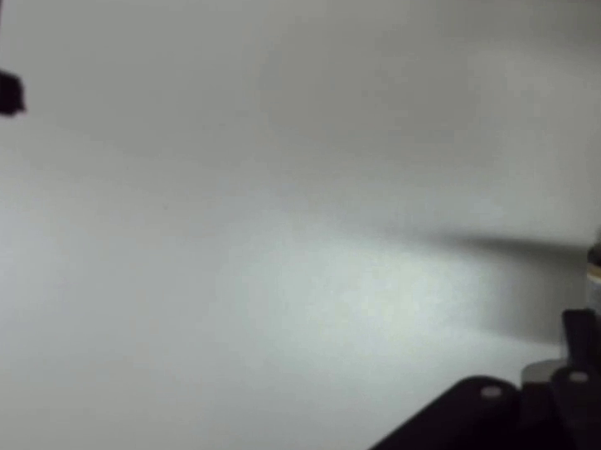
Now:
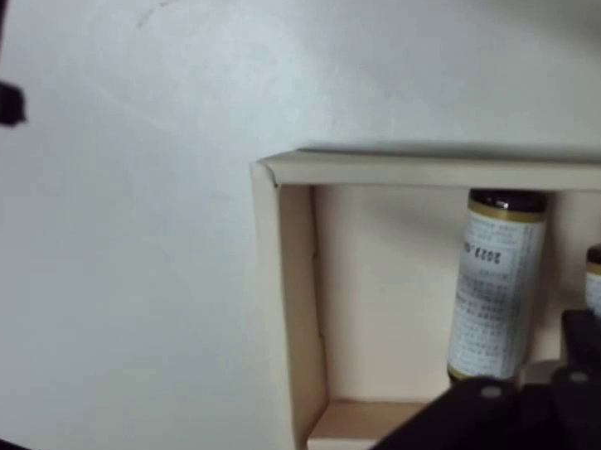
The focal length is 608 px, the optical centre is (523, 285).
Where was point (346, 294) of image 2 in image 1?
out of view
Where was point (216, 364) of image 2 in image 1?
out of view
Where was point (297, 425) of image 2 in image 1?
out of view
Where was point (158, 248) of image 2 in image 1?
out of view
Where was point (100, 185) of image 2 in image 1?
out of view
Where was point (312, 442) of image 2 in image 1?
out of view
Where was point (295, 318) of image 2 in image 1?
out of view
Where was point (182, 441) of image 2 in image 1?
out of view
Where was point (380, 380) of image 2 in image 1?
out of view
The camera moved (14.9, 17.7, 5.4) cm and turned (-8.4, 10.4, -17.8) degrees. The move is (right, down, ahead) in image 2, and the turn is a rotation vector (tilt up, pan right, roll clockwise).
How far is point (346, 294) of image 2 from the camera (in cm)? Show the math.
Match in image 1: out of view, so can't triangulate
Depth by eye ≈ 20.2 cm
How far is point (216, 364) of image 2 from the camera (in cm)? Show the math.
Match in image 1: out of view, so can't triangulate
Depth by eye ≈ 21.3 cm
